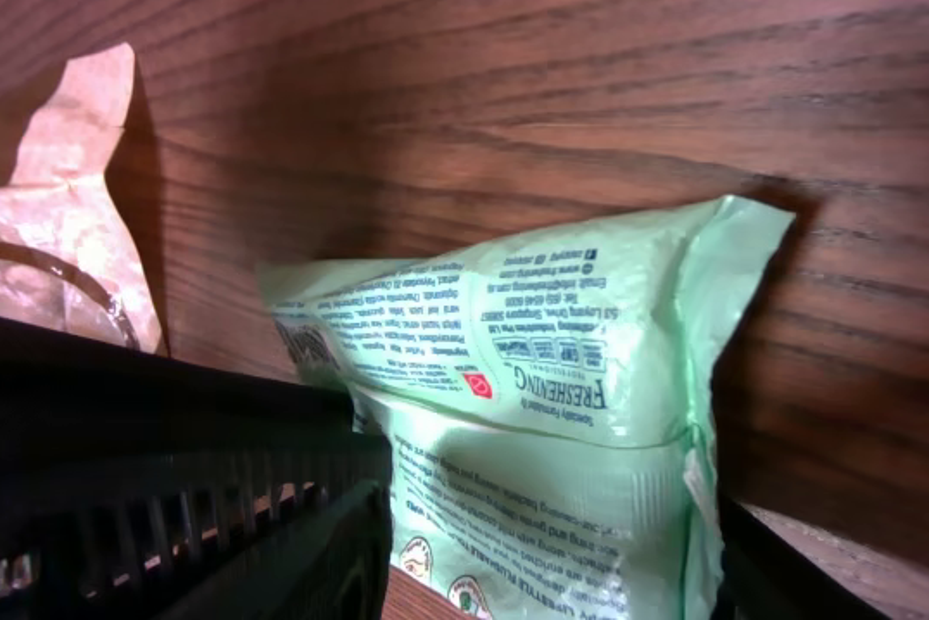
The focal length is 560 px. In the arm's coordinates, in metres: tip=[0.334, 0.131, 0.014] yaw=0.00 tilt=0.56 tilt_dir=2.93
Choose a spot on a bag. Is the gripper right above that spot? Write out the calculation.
Bag: at (522, 349)
Where the gripper would land: (544, 509)
Offset right in the picture ~ -0.004 m
Offset up in the picture ~ 0.028 m
Picture right, in the arm's axes = (cos(yaw), sin(yaw)) = (cos(0.00), sin(0.00)) = (1.000, 0.000)
Picture up, in the arm's axes = (-sin(yaw), cos(yaw)) = (0.000, 1.000)
Move = offset right * picture right + offset up * picture up = -0.004 * (1.000, 0.000) + 0.028 * (0.000, 1.000) = (-0.004, 0.028) m
Goal = tip + move = (0.334, 0.131) + (-0.004, 0.028) = (0.330, 0.159) m
Distance to move = sqrt((-0.004)**2 + 0.028**2) = 0.028 m
Lined up (within 0.02 m)? 0.028 >= 0.02, so no
